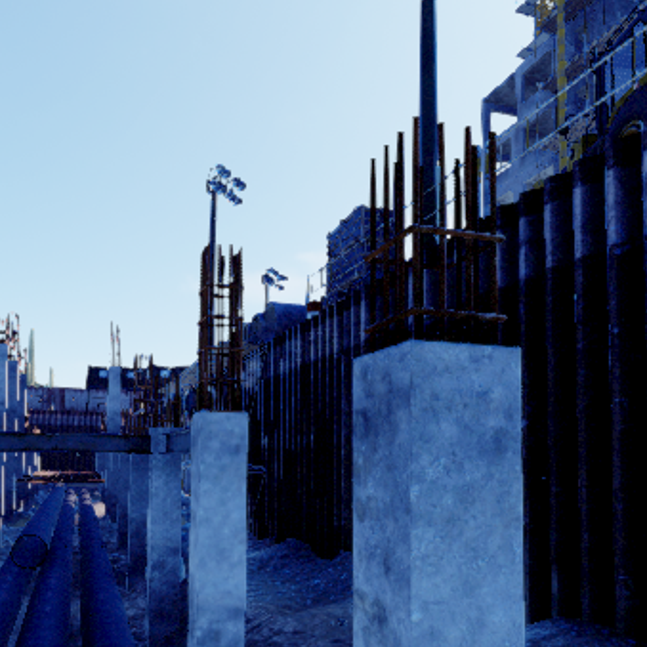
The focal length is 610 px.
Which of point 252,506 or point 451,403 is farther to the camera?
point 252,506

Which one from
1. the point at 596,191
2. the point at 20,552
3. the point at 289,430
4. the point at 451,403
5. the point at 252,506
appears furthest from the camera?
the point at 252,506

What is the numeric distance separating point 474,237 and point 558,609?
6.41 metres

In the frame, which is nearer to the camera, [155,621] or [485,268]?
[485,268]

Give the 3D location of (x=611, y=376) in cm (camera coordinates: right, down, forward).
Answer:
(329, 69, 743)

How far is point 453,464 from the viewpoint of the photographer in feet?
9.35

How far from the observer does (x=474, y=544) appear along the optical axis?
2.81 meters

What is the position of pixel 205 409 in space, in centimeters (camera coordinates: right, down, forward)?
(-150, 110, 746)

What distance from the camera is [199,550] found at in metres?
7.02

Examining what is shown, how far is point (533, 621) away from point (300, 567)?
23.3ft

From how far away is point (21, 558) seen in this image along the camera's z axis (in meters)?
11.6

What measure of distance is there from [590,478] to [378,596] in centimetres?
549

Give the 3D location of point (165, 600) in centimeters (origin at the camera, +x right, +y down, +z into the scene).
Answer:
(-317, 554, 1124)

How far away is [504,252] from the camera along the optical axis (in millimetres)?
9572

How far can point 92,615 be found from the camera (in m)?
7.96

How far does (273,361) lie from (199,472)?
12.2m

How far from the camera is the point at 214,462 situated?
732 centimetres

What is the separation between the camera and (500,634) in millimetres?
2769

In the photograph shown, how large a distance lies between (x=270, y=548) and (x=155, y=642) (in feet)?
17.9

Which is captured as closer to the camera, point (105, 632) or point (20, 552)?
point (105, 632)

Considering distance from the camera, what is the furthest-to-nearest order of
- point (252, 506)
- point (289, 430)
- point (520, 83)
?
point (520, 83)
point (252, 506)
point (289, 430)

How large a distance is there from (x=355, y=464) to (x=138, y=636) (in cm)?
1083

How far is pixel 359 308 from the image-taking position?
1411 cm
